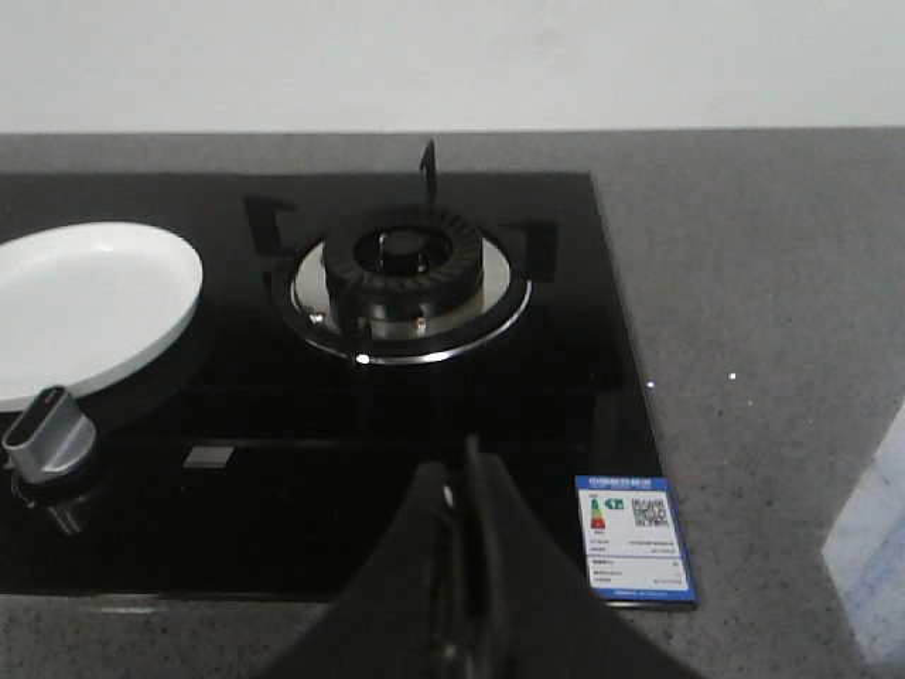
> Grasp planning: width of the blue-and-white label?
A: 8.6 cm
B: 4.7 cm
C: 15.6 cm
B
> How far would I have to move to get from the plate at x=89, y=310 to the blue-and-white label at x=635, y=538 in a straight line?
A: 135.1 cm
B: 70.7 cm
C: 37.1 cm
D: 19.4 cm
C
